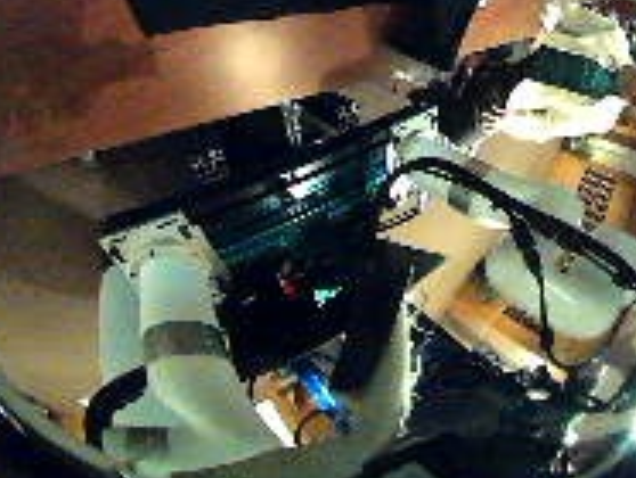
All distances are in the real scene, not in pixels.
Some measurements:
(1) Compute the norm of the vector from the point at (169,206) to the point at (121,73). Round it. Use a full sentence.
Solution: The 3D distance between the point at (169,206) and the point at (121,73) comes to 20 centimeters.
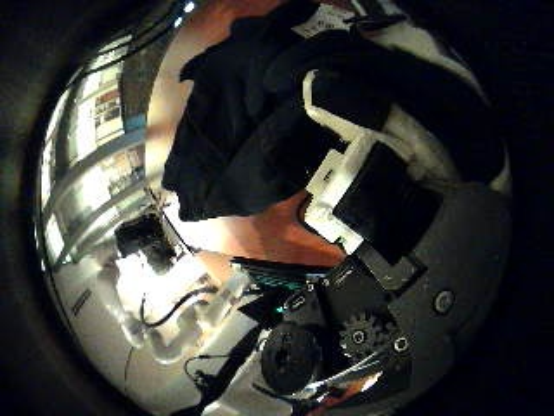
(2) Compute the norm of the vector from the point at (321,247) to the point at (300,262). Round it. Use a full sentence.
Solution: The 3D distance between the point at (321,247) and the point at (300,262) comes to 7 centimeters.
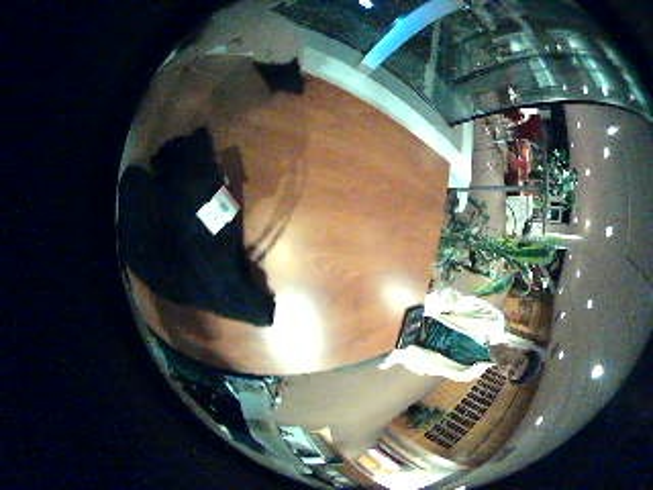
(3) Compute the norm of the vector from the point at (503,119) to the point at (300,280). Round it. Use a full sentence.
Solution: The 3D distance between the point at (503,119) and the point at (300,280) comes to 458 centimeters.
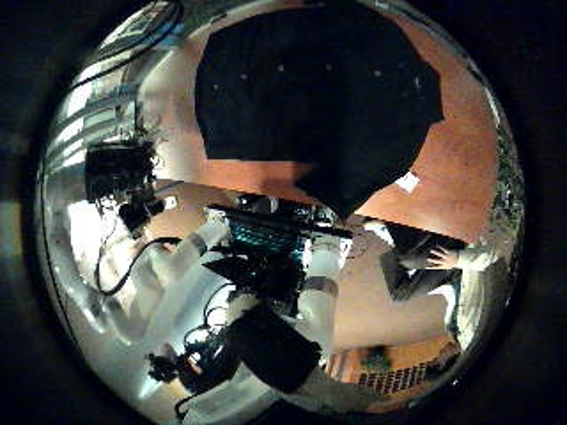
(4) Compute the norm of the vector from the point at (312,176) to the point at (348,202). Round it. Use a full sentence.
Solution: The 3D distance between the point at (312,176) and the point at (348,202) comes to 10 centimeters.
